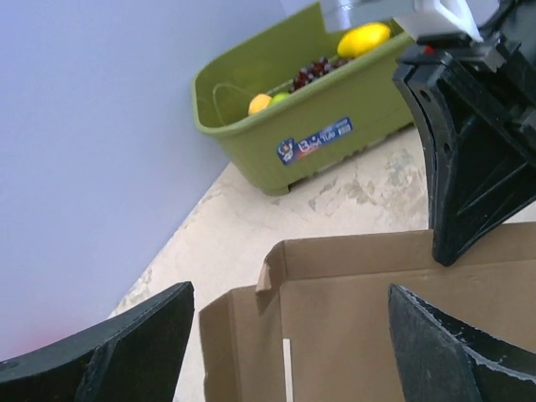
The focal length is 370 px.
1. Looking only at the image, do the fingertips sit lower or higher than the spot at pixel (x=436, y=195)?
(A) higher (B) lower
(B) lower
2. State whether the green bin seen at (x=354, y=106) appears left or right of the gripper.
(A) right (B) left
(A) right
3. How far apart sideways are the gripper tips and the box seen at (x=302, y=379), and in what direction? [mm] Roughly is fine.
3 mm right
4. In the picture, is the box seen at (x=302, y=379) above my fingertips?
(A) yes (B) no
(B) no
